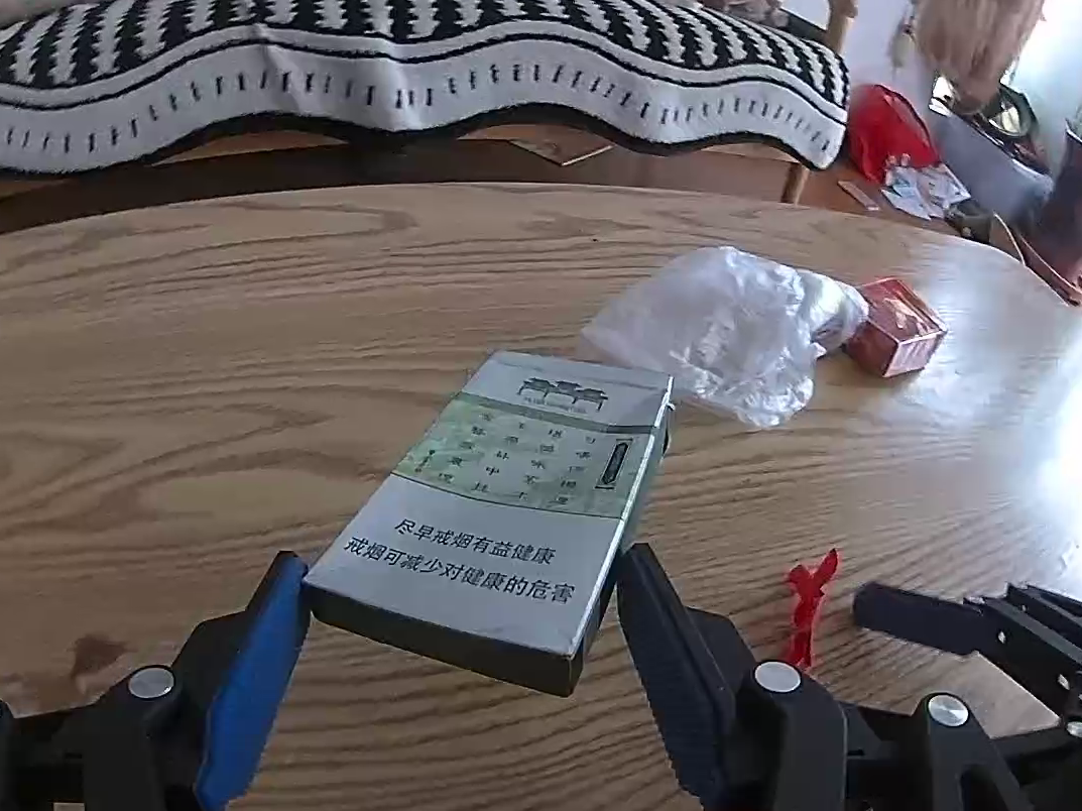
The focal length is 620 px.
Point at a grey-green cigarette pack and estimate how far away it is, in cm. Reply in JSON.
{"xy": [506, 507], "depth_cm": 12.3}
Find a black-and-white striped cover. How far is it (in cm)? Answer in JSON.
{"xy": [355, 13], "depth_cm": 68.1}
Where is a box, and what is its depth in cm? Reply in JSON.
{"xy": [894, 326], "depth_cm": 28.5}
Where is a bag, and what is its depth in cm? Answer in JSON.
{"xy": [728, 336], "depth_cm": 23.5}
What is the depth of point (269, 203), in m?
0.34
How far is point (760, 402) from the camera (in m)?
0.24
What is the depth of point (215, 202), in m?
0.34
